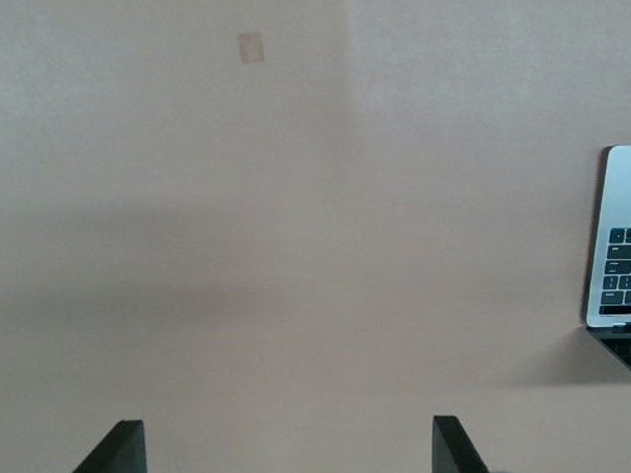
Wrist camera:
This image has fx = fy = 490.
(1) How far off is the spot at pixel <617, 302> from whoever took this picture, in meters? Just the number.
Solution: 0.560
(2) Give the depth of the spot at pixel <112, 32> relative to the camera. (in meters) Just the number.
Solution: 0.494
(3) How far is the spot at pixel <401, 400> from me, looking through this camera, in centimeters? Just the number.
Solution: 58.9
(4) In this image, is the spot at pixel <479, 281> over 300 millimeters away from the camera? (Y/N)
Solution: Y
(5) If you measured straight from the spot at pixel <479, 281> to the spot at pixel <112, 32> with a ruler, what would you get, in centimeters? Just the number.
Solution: 47.4
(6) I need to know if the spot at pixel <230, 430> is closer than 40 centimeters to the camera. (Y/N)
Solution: N
